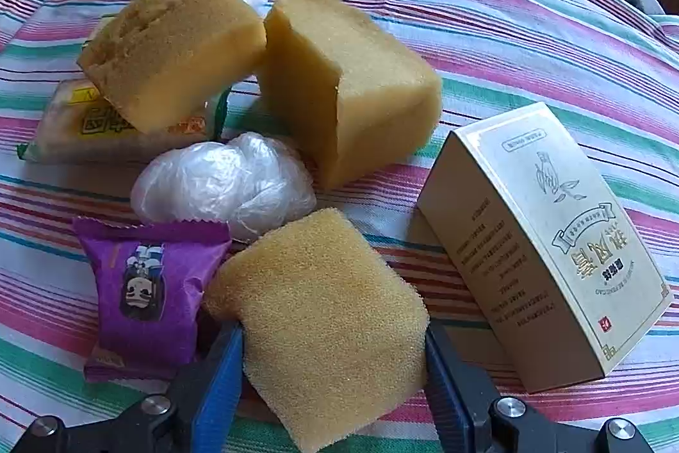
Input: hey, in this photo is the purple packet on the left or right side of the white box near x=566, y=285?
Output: left
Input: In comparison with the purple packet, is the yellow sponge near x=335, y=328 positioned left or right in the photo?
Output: right
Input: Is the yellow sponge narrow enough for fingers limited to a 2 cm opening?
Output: no
